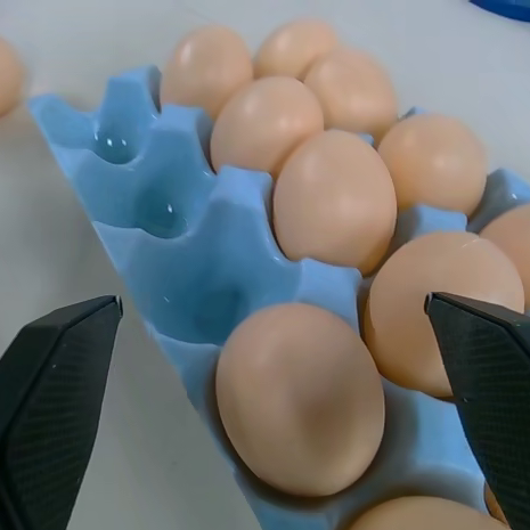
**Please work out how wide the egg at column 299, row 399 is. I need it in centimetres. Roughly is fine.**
4 centimetres

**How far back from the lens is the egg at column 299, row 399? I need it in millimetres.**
103 millimetres

